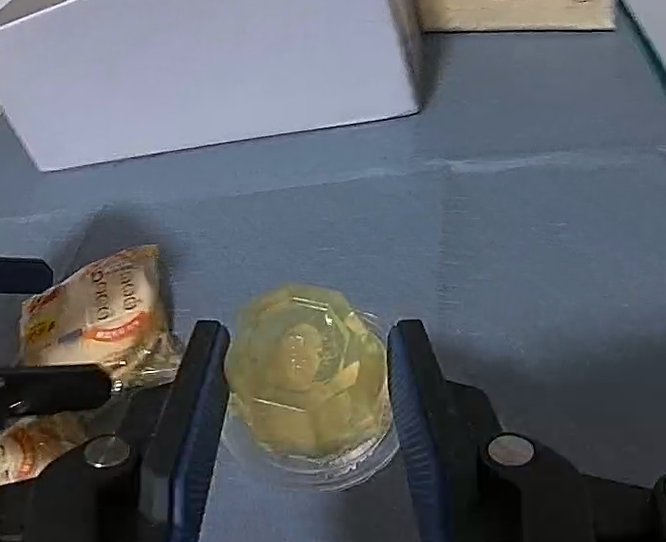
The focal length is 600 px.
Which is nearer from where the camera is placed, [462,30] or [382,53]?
[382,53]

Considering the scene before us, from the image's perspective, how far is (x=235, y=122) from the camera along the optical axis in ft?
1.131

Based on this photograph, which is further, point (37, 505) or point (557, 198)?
point (557, 198)

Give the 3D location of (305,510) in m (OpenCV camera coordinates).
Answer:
(-0.009, 0.084, 0.195)

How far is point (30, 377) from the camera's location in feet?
0.626

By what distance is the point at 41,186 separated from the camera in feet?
1.282

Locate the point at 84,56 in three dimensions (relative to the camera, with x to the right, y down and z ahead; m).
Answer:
(-0.150, -0.126, 0.318)

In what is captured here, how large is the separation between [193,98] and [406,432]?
0.285 m

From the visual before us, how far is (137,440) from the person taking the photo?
84mm

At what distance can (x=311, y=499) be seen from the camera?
7.77 inches

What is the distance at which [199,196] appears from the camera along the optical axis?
330 millimetres

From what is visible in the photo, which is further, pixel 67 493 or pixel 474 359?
pixel 474 359

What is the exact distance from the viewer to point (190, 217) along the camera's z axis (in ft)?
1.048

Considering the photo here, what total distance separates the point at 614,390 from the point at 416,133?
179mm

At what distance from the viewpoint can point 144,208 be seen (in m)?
0.338

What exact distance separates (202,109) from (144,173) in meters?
0.059

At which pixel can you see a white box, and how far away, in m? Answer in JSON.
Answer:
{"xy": [208, 59], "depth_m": 0.311}

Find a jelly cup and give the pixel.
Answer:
[309,373]

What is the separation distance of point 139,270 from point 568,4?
29.7 cm
